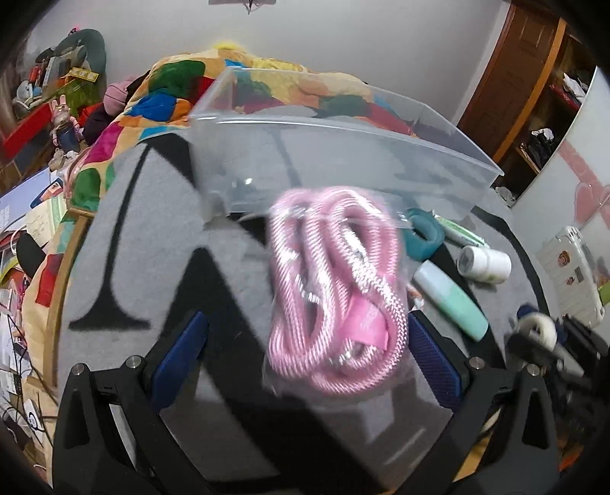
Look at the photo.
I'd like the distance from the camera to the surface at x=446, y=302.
~130 millimetres.
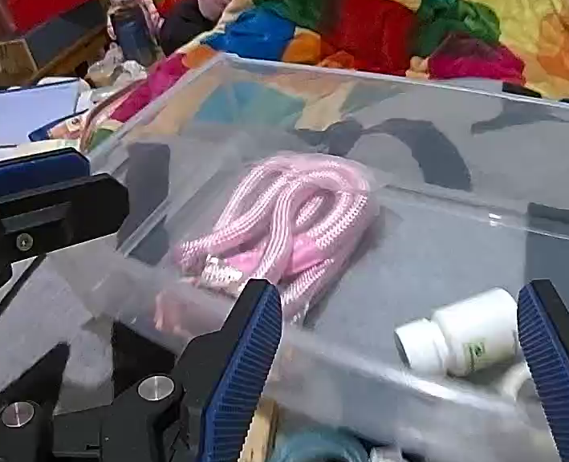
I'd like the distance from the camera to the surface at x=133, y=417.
~76 millimetres.
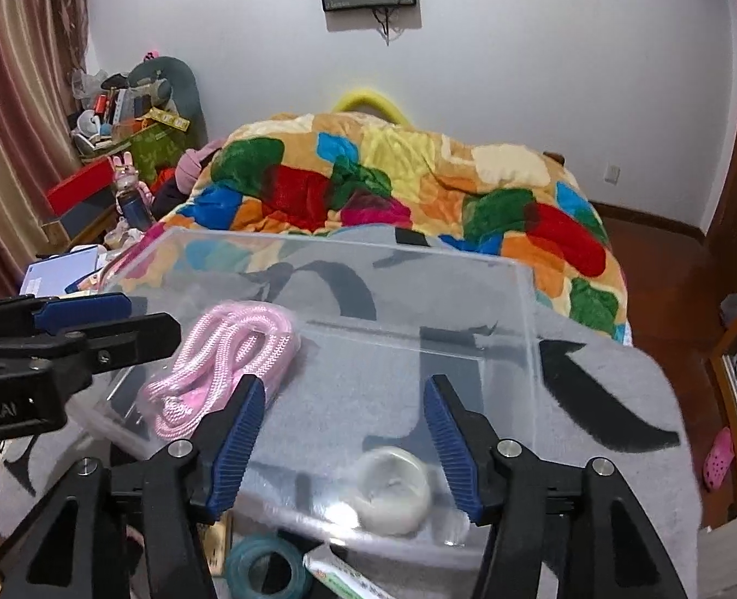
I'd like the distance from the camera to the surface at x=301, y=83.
~1330 millimetres.
